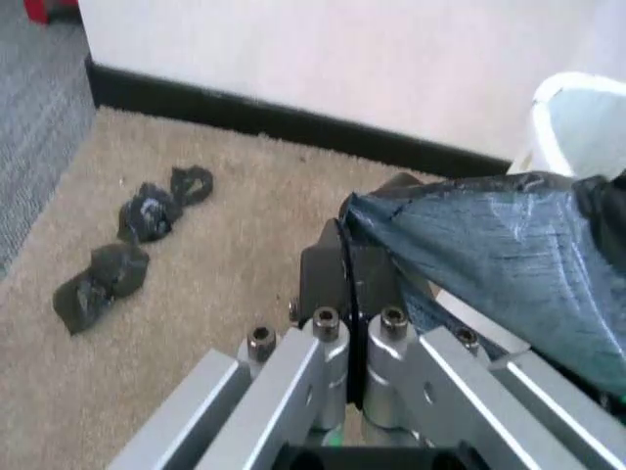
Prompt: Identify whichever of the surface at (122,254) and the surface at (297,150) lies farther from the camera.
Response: The surface at (297,150).

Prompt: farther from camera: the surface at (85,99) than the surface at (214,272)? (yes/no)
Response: Yes.

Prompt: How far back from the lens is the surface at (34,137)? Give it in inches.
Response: About 18 inches.

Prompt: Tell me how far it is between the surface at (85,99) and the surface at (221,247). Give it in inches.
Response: About 13 inches.

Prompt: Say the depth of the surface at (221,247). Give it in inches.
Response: About 17 inches.

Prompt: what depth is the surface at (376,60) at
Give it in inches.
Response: About 19 inches.

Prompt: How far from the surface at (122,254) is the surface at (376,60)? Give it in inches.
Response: About 16 inches.

